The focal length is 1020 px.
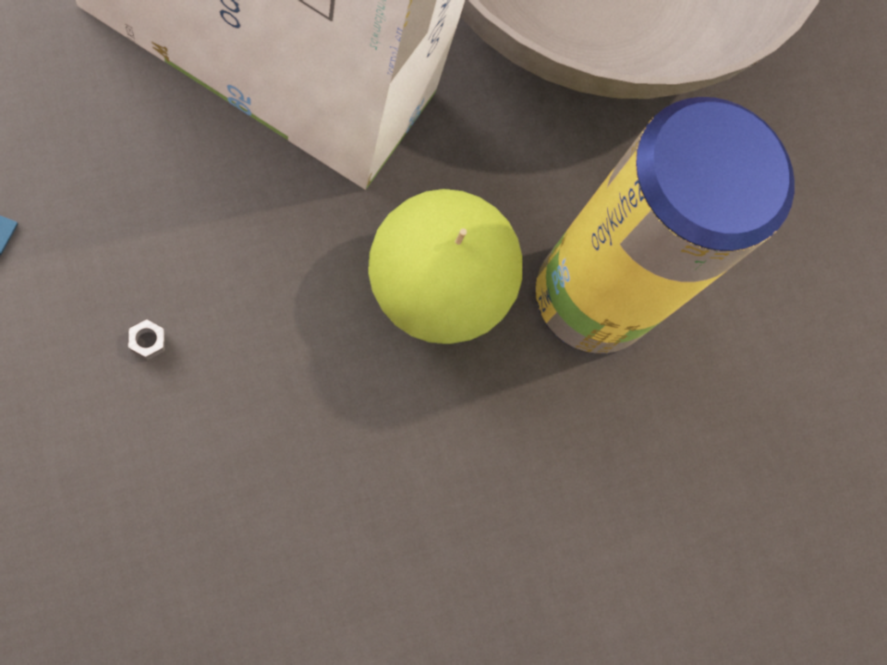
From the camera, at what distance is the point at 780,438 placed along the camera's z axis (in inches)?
17.43

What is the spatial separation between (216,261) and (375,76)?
114 mm

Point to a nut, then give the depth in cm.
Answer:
(141, 330), 40.5 cm

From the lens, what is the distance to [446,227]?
0.383 m

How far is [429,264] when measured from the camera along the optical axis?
1.245 feet

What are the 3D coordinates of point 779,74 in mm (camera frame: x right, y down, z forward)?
(163, -126, 496)

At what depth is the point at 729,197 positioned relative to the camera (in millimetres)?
317

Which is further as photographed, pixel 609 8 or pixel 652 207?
pixel 609 8

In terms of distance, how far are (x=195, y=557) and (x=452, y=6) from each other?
0.751 feet

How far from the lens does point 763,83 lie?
0.493 metres

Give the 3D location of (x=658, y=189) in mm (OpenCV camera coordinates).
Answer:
(66, -44, 314)

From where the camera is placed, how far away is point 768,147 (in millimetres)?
324

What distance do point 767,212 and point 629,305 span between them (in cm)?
7.1

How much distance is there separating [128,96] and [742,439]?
30.2 cm

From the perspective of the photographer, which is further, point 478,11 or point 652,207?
point 478,11

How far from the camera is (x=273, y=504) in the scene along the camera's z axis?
1.309 ft

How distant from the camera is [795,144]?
486mm
